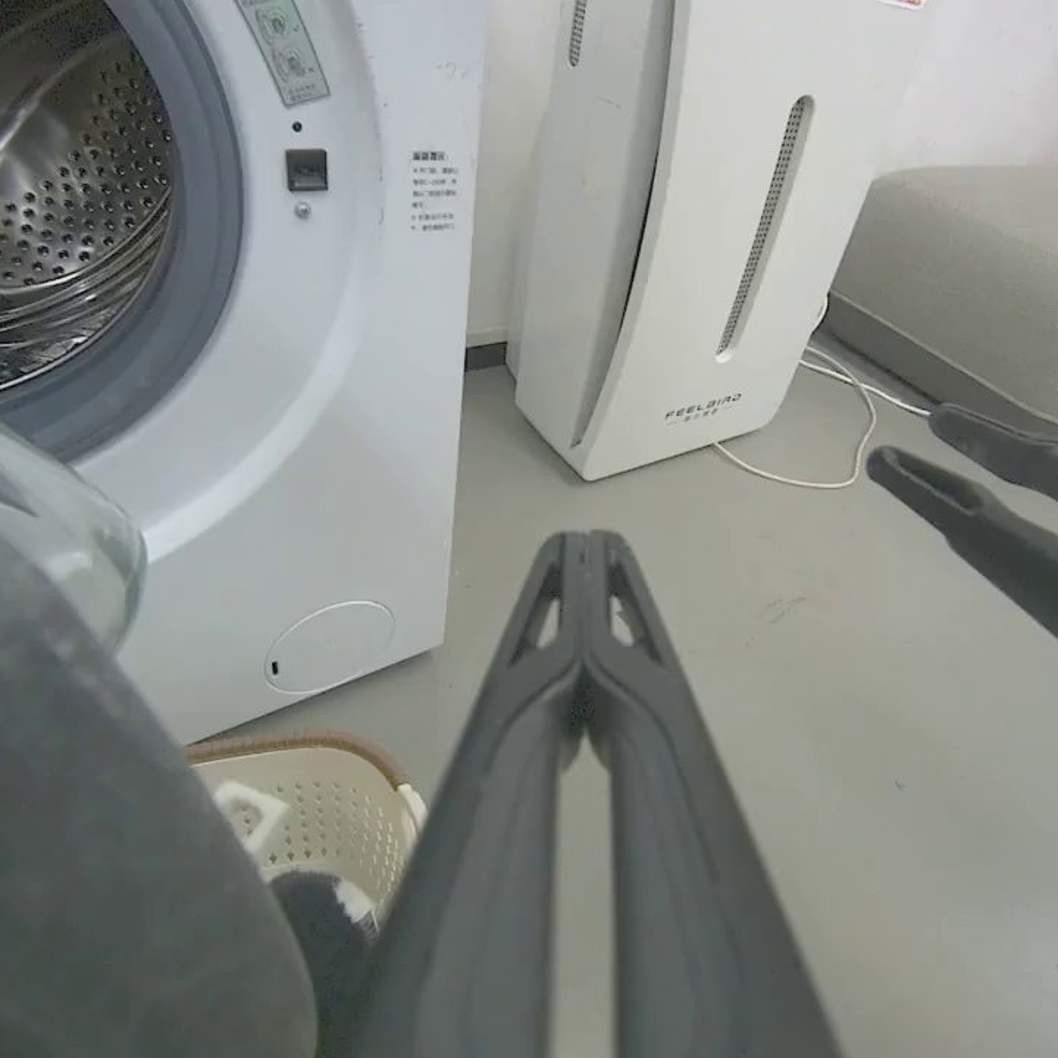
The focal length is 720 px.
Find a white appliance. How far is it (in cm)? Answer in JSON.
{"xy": [728, 97], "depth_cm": 68.5}
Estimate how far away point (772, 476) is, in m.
1.084
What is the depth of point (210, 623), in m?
0.525
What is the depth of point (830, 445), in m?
1.174
